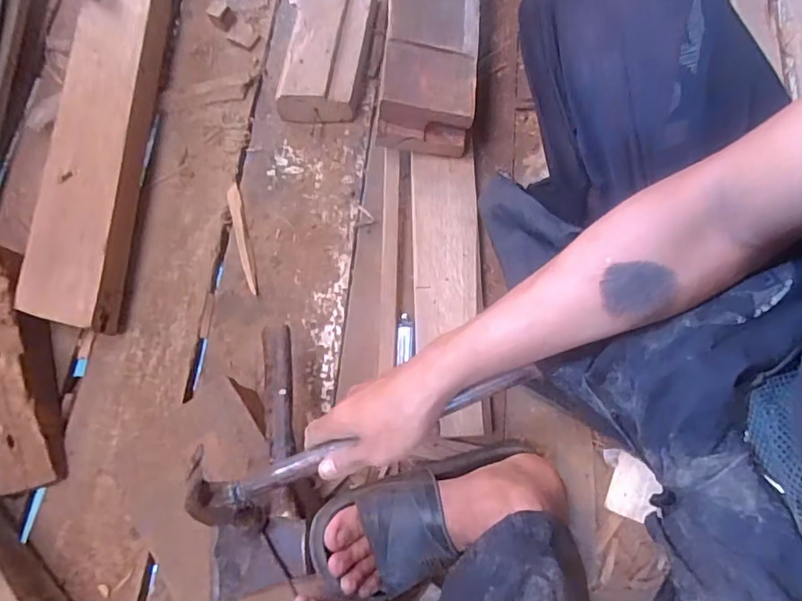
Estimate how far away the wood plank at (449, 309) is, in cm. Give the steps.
Edges: (441, 157), (458, 437)
Actual size: about 35.1 cm
Size in pixels = sqrt((458 - 441)^2 + (437 - 157)^2) = 281 px
Focal length: about 530 px
Depth = focal length * actual size / size in pixels = 530 * 35.1 / 281 = 66.2 cm
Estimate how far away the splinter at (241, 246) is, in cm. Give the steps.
Edges: (231, 184), (251, 295)
Actual size: about 15.4 cm
Size in pixels = sqrt((251 - 231)^2 + (295 - 184)^2) = 113 px
Depth = focal length * actual size / size in pixels = 530 * 15.4 / 113 = 72.2 cm
